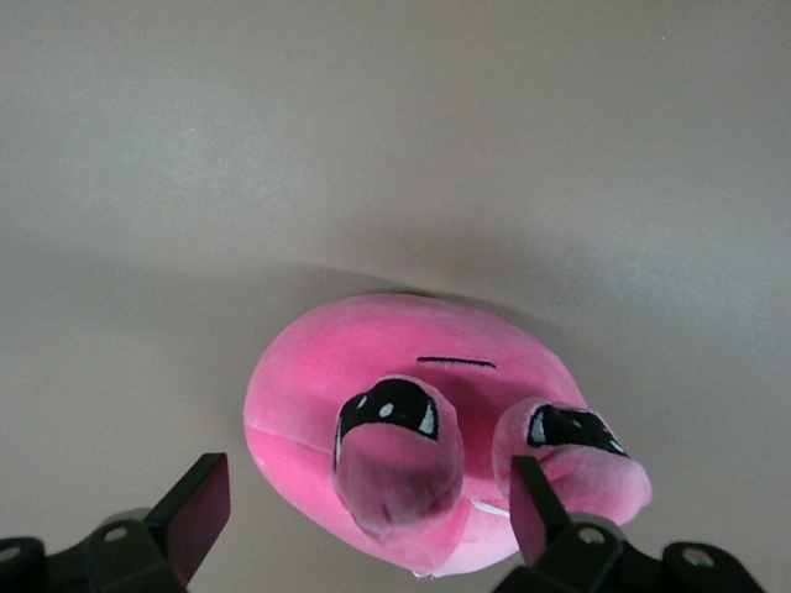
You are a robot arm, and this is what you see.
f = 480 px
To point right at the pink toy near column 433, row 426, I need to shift 22 mm right and 21 mm up.
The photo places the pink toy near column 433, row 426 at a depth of 160 mm.
